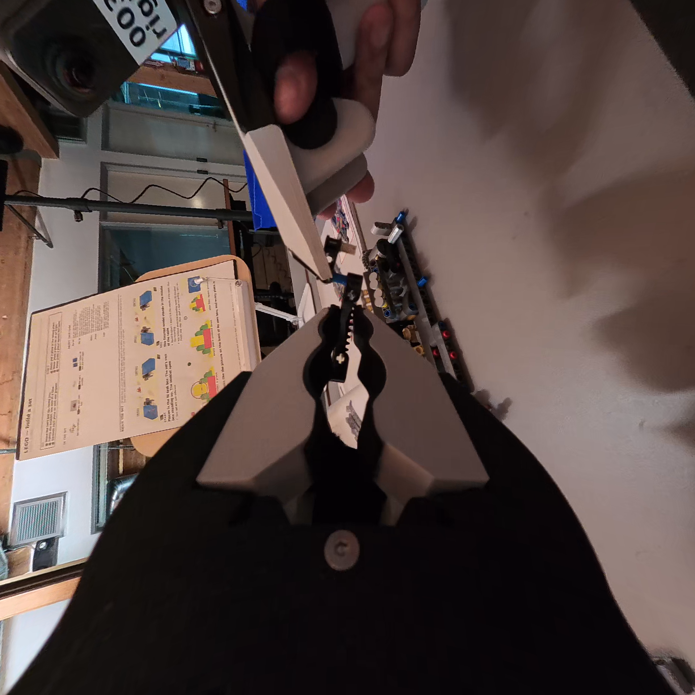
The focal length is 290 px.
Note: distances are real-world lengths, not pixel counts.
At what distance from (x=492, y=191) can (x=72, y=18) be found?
21.2cm

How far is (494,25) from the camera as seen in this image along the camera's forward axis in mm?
153

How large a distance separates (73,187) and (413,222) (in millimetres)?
5492

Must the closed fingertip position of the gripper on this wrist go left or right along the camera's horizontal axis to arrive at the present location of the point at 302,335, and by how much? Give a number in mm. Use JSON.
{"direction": "left", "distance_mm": 18}

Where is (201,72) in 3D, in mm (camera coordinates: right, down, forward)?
(-1674, -3162, 3350)

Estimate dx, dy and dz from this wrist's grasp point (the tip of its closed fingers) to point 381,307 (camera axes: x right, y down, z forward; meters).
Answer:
(0.029, -0.019, 0.094)

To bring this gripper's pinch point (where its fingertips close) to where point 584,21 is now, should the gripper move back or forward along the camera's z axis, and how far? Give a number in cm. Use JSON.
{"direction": "back", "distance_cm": 3.6}

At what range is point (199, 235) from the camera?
173.38 inches

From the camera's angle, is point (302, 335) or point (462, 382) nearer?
point (302, 335)

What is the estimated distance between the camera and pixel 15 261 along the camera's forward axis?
11.067 feet

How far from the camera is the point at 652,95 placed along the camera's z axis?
3.94 inches

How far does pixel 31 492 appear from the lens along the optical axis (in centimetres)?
287.6

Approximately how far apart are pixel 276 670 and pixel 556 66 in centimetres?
21.3

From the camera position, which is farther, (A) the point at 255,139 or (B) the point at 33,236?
(B) the point at 33,236

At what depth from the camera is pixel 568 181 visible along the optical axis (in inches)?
5.03

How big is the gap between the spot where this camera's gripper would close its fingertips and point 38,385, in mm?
704

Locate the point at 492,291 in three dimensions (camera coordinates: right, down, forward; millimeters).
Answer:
(85, -33, 172)

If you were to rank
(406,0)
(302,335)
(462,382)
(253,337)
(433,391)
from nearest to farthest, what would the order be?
1. (433,391)
2. (302,335)
3. (406,0)
4. (462,382)
5. (253,337)

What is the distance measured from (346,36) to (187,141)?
594.7 cm

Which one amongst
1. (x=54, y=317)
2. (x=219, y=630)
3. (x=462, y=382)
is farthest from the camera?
(x=54, y=317)

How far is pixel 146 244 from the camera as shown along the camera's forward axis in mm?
4146

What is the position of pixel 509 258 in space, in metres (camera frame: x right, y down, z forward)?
(0.088, -0.048, 0.159)

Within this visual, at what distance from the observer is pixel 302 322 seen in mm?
661

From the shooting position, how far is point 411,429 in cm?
7.7

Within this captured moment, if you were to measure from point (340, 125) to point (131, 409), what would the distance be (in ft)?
1.844

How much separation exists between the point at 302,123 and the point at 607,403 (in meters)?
0.176

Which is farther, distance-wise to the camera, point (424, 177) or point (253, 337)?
point (253, 337)
